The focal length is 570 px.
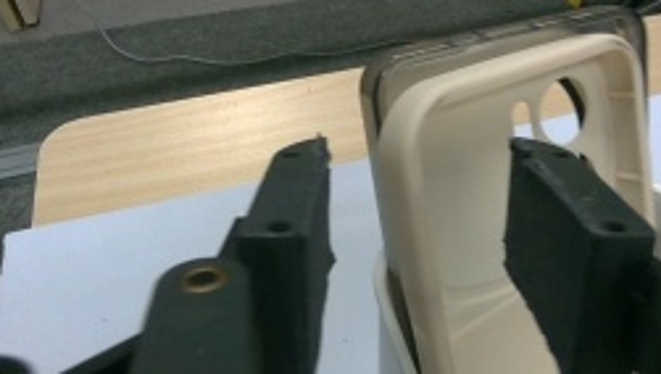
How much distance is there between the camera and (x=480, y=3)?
1.560m

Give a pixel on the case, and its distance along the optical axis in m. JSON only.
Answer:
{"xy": [475, 212], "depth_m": 0.135}

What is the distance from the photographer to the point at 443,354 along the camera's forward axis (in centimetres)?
12.7

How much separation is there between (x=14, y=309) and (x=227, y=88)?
1.149 m

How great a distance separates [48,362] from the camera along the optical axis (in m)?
0.240

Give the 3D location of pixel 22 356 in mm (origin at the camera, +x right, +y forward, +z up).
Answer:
(-122, 241, -67)

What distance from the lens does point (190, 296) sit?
69mm

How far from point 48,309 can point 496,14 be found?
1.498 m

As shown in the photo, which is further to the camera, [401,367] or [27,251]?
[27,251]

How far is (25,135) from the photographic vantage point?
1.280m

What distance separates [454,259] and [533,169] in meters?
0.050

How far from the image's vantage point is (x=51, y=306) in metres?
0.255

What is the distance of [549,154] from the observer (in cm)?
9.3

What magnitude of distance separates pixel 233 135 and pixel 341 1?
132.5 centimetres

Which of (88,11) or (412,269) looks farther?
(88,11)

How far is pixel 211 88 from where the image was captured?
4.474 ft

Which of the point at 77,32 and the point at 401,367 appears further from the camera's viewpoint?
the point at 77,32

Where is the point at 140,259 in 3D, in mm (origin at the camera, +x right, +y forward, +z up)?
(-85, 269, -32)
